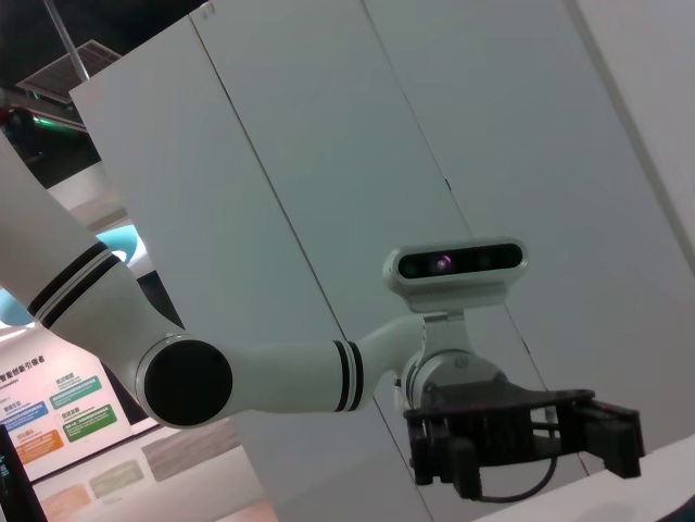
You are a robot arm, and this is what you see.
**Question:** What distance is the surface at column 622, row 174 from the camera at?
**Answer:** 4.0 feet

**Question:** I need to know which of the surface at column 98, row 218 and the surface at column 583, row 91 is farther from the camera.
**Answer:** the surface at column 98, row 218

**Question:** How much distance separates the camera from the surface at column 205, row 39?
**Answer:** 4.6 feet

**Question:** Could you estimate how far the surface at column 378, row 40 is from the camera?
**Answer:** 4.3 feet

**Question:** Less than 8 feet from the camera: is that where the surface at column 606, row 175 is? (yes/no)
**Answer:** yes

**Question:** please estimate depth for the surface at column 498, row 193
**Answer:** 4.2 feet

